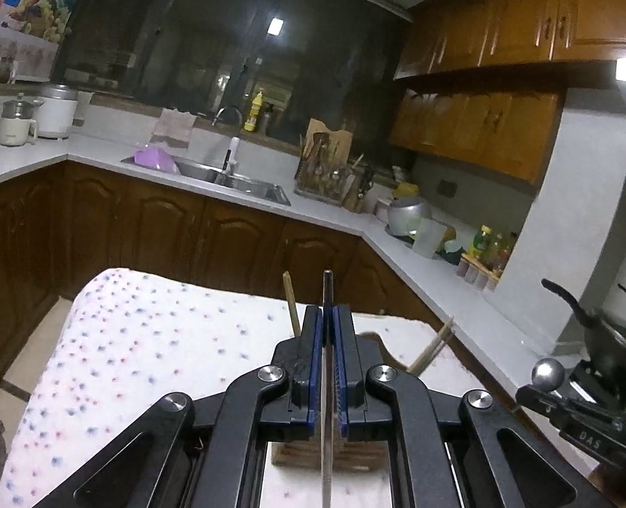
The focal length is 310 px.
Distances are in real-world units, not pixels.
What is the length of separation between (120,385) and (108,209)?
1091 millimetres

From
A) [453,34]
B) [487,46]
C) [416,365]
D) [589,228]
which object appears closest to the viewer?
[416,365]

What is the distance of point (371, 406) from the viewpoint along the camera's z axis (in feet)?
0.235

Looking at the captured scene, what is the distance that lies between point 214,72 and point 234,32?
29.7 centimetres

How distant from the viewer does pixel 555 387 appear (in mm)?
197

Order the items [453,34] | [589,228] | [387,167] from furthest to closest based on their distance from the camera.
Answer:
[387,167], [453,34], [589,228]

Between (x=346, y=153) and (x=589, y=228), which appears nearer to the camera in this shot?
(x=589, y=228)

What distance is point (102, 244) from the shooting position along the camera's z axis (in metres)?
1.192

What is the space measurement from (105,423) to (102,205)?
3.809 feet

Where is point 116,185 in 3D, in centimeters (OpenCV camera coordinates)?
(-83.7, -27.3, 111.4)

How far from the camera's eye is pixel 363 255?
4.503ft

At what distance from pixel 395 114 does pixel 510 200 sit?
42.16 inches

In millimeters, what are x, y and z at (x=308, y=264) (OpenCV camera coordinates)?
(-23, 48, 1449)

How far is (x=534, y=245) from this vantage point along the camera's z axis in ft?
2.855

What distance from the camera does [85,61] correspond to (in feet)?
4.388

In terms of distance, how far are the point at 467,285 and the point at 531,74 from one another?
2.903 ft

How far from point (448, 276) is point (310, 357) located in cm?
122.3

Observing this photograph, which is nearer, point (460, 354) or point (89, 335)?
point (89, 335)

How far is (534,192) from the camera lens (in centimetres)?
98.2

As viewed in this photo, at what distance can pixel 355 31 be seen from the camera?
167.9 cm

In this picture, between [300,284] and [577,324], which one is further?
[300,284]

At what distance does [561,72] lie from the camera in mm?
673

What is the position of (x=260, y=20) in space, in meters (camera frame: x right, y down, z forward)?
(-0.347, -1.454, 1.547)
